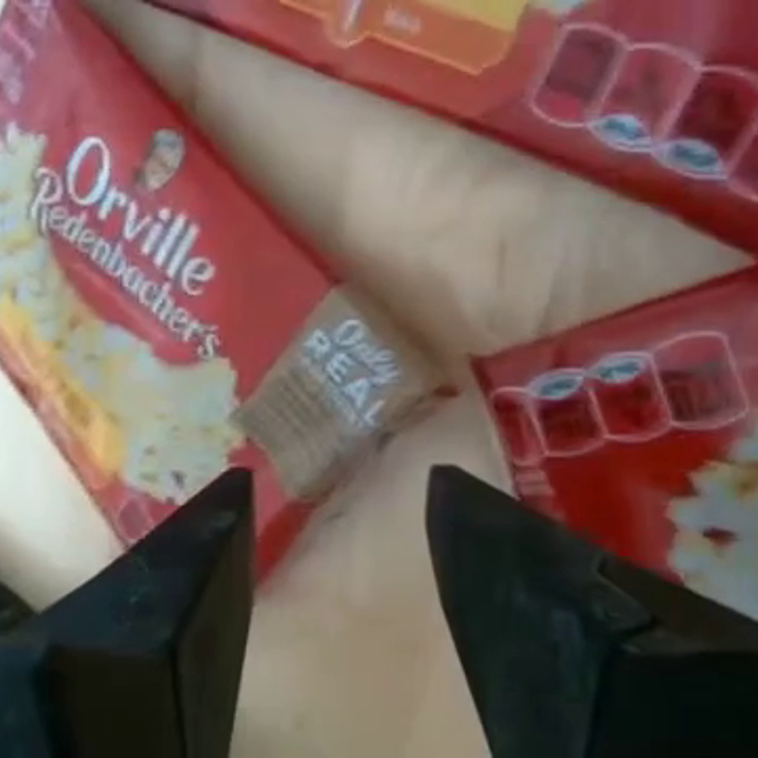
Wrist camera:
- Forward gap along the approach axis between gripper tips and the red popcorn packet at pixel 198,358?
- 4.7 cm.
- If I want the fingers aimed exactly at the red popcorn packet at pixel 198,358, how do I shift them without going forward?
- 2.9 cm to the left, 0.9 cm up.
